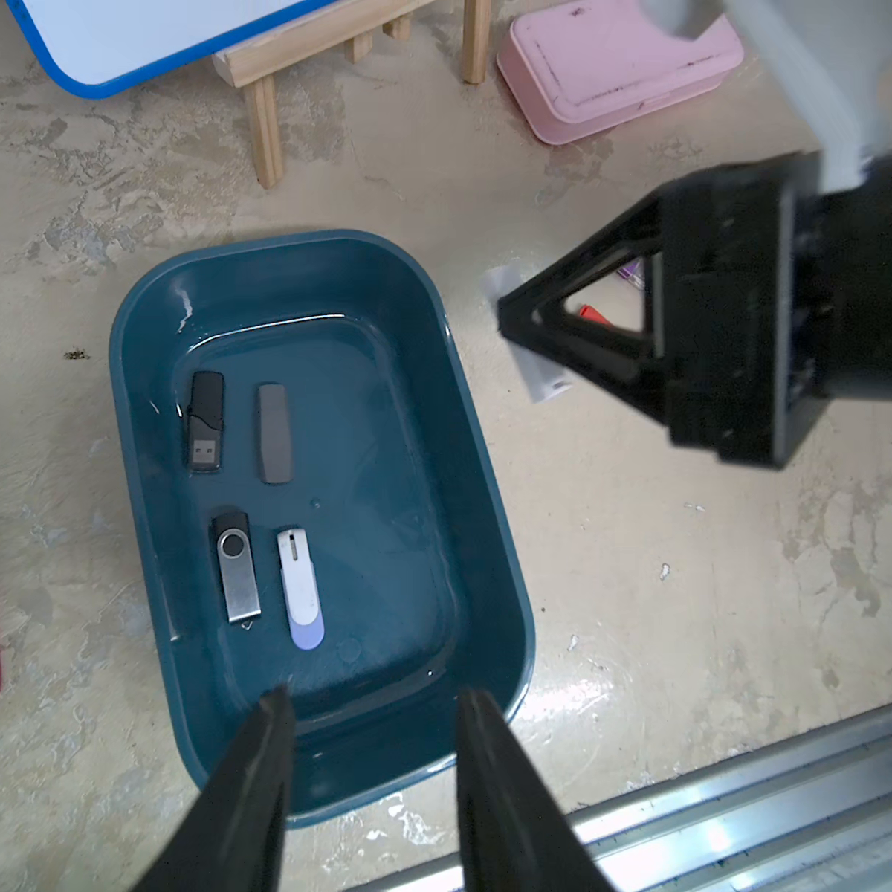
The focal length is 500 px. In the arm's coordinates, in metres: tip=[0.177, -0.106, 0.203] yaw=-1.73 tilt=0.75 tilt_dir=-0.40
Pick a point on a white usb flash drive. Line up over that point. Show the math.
White usb flash drive: at (299, 580)
Spot straight below the gripper: (310, 624)
Gap right in the image ≈ -0.006 m
Gap up in the image ≈ 0.021 m
Image right, in the arm's axes = (cos(yaw), sin(yaw)) = (cos(-1.73), sin(-1.73)) = (-0.159, -0.987)
Image up, in the arm's axes = (-sin(yaw), cos(yaw)) = (0.987, -0.159)
Move = gap right × image right + gap up × image up = -0.006 × (-0.159, -0.987) + 0.021 × (0.987, -0.159) = (0.022, 0.003) m
Goal = tip + move = (0.177, -0.106) + (0.022, 0.003) = (0.199, -0.103) m
Length of the move = √(0.022² + 0.003²) = 0.022 m
Lined up before moving (within 0.02 m)? 0.022 ≥ 0.02, so no
